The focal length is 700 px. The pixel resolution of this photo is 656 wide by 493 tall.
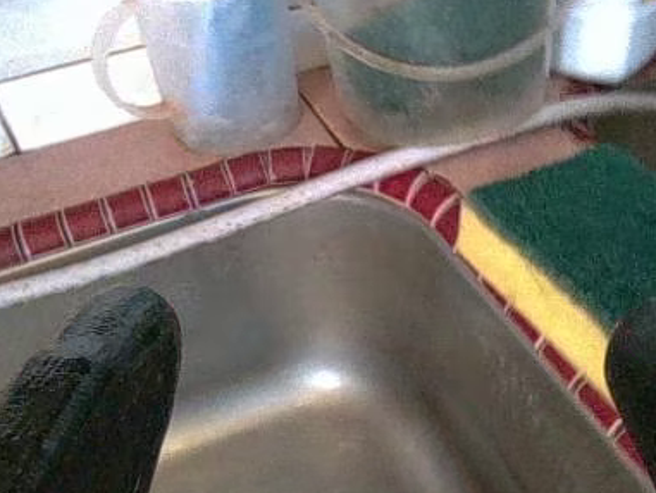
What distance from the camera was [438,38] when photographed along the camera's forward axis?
0.900 feet

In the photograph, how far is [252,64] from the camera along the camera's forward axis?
0.994ft

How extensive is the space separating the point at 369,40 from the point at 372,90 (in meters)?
0.02

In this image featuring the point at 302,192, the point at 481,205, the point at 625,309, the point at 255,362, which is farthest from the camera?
the point at 255,362

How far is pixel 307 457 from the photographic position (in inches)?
14.51

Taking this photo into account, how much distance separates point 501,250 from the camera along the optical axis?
234mm

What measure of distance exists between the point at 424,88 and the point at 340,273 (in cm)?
9.7

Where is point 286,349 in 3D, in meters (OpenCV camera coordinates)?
(-0.022, 0.054, 0.365)

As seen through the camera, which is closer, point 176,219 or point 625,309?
point 625,309

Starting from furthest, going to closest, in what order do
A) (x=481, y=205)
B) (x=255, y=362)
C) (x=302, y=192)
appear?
(x=255, y=362) > (x=302, y=192) > (x=481, y=205)

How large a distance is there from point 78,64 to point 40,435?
306 millimetres

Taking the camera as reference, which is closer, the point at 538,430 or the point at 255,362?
the point at 538,430

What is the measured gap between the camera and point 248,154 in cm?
32.5

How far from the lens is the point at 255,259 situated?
1.054 ft

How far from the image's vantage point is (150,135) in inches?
13.65

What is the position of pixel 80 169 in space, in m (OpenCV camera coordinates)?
(-0.118, -0.036, 0.333)

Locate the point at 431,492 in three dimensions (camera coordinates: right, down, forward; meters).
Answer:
(0.052, 0.124, 0.343)

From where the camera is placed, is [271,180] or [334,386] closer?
[271,180]

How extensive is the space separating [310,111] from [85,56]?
0.363 feet

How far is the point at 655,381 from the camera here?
0.09 m

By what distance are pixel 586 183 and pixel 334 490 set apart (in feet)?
0.67

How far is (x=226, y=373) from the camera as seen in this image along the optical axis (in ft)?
1.19

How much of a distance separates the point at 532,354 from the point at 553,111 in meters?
0.13
